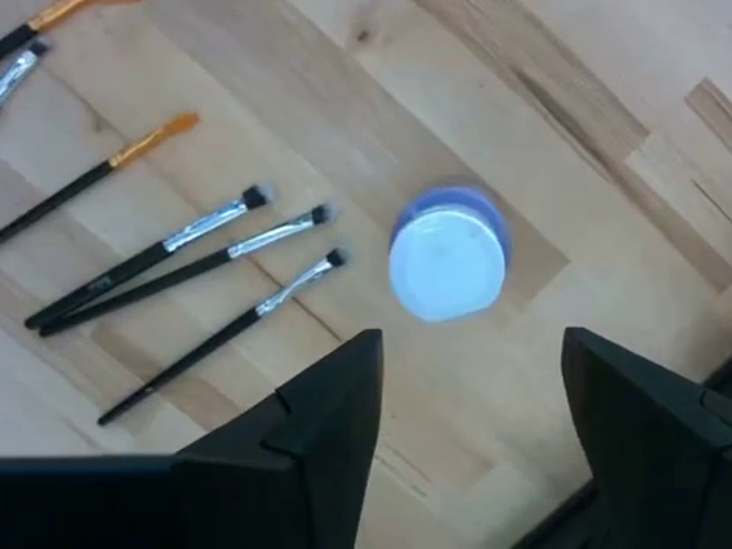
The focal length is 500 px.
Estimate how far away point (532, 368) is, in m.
0.225
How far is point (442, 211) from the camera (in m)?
0.112
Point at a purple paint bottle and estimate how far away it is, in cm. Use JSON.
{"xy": [448, 254], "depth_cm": 11.3}
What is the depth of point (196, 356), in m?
0.232
